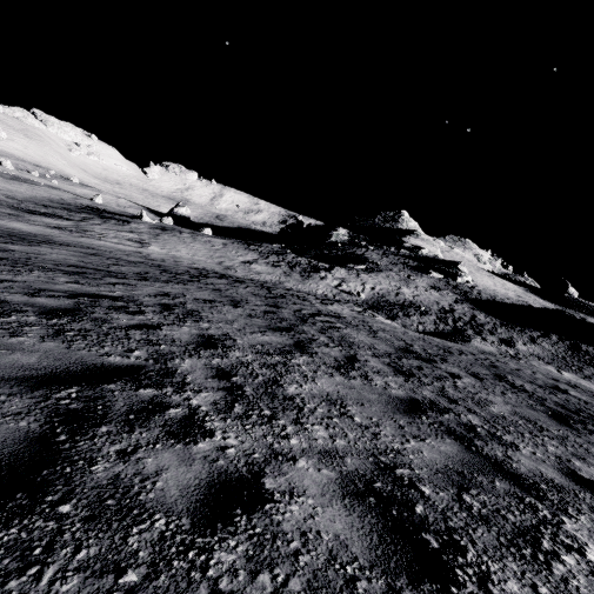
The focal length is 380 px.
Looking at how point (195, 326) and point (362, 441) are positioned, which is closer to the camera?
point (362, 441)

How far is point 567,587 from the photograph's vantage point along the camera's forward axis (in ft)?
7.19

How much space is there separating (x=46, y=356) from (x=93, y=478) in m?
2.01

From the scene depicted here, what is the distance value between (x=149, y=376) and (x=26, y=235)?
559 inches

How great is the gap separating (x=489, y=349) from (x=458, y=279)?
31.2 m

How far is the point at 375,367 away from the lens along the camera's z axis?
300 inches

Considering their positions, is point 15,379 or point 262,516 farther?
point 15,379

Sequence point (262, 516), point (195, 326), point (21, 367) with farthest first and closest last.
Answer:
point (195, 326)
point (21, 367)
point (262, 516)

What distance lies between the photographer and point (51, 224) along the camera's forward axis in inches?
878

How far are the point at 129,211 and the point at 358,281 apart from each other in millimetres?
50910

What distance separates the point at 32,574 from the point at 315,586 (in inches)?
43.5

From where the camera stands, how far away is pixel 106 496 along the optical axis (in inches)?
76.0

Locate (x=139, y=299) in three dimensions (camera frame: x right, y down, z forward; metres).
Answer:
(-3.34, 0.03, 7.87)

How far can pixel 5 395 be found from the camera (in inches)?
105

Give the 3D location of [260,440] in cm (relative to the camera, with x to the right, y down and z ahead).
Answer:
(-30, 115, 312)

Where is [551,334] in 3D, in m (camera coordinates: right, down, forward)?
(19.39, 2.78, 29.66)

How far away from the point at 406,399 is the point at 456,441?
1.31 metres

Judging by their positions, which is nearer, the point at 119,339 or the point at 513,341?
the point at 119,339

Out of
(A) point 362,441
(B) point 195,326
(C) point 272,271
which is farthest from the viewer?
(C) point 272,271

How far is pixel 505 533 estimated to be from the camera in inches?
103

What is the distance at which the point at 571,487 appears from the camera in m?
4.04

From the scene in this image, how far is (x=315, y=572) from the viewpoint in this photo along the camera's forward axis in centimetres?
179

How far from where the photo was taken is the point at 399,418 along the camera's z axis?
188 inches
